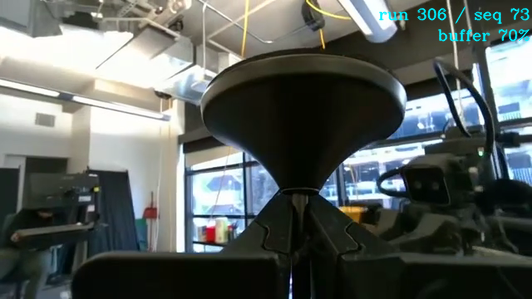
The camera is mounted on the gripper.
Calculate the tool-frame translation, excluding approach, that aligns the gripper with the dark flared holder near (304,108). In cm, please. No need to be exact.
0 cm right, then 4 cm up
